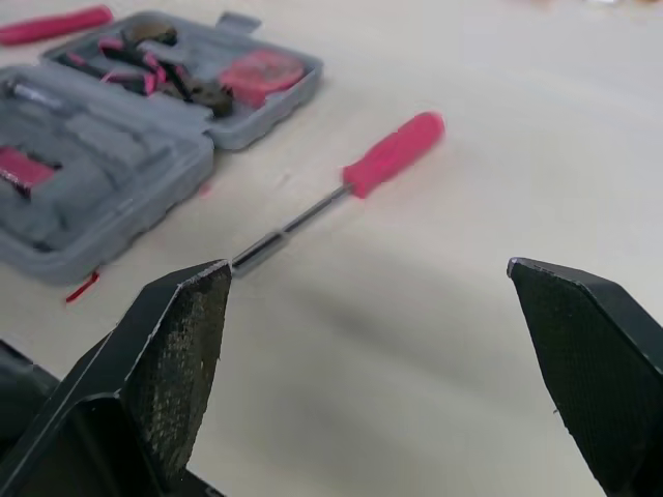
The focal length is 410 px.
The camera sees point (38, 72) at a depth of 29 cm.
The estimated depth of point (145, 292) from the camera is 7 cm.
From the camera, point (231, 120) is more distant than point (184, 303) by 20 cm.
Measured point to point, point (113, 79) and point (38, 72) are 5 cm apart.
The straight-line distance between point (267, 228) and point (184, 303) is 16 cm.
